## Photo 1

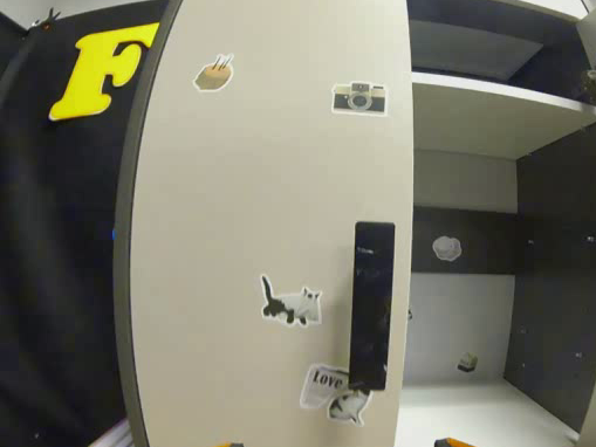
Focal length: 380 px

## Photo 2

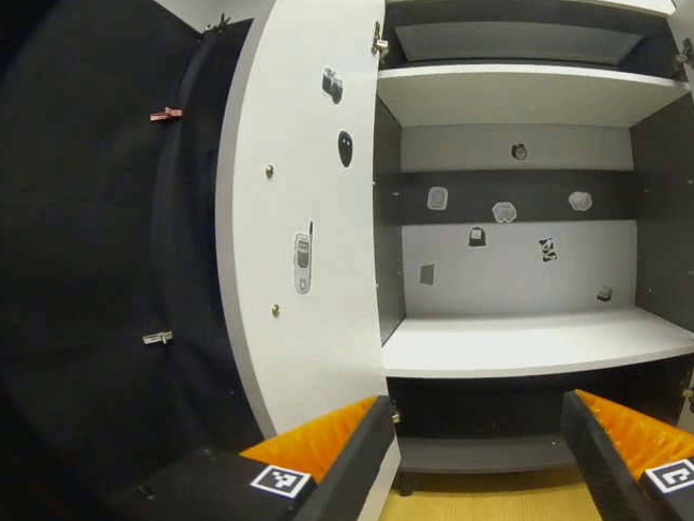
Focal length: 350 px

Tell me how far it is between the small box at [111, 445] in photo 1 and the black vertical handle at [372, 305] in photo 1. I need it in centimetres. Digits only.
51.0

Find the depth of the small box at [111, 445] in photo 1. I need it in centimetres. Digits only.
44.2

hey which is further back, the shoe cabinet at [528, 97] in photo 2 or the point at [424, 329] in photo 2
point at [424, 329] in photo 2

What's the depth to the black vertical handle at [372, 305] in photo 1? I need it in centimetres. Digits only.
26.9

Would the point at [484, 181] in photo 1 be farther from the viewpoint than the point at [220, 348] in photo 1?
Yes.

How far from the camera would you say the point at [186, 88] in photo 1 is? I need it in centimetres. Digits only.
34.4

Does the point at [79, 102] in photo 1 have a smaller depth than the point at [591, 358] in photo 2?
No.

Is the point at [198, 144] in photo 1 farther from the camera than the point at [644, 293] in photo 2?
No.

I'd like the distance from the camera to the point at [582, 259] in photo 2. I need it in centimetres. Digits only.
57.8

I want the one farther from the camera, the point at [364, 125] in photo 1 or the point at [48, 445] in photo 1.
point at [48, 445] in photo 1

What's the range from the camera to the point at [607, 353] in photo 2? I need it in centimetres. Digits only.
36.2

